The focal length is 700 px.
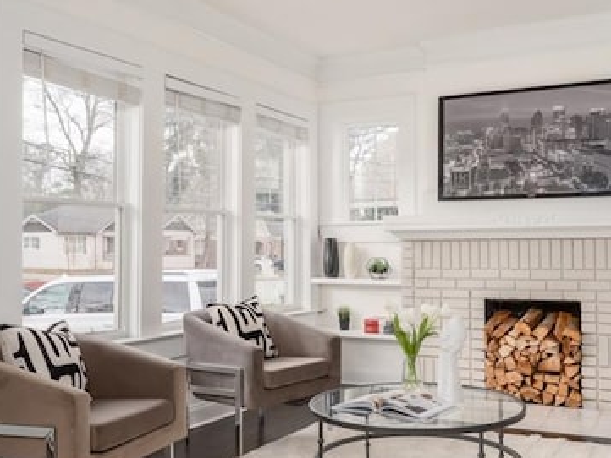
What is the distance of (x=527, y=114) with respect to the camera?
193 inches

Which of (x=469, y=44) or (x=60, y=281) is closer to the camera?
(x=60, y=281)

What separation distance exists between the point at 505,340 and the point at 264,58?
8.75ft

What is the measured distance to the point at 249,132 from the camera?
507cm

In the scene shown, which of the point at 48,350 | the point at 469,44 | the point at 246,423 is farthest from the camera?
the point at 469,44

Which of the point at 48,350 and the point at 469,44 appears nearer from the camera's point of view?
the point at 48,350

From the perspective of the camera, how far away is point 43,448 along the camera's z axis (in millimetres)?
2580

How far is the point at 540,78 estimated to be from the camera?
4922 mm

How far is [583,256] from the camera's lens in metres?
4.70

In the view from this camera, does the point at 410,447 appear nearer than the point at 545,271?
Yes

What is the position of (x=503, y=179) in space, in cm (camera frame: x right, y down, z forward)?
(142, -35, 496)

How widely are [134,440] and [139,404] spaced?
19 centimetres

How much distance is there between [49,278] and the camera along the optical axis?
370cm

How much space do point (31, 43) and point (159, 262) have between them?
141cm

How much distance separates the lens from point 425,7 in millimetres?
4559

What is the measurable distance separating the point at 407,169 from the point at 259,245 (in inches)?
51.9

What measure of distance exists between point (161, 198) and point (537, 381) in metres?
2.78

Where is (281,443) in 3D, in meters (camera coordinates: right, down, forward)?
(-0.13, 1.17, 3.83)

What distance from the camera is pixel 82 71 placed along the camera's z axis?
3.83 metres

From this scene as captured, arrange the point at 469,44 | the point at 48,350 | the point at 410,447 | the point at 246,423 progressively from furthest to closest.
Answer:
1. the point at 469,44
2. the point at 246,423
3. the point at 410,447
4. the point at 48,350

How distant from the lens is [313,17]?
4.81m

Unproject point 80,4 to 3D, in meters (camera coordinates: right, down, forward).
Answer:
(-1.18, -1.18, 3.77)

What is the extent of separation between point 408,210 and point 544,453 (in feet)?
8.05
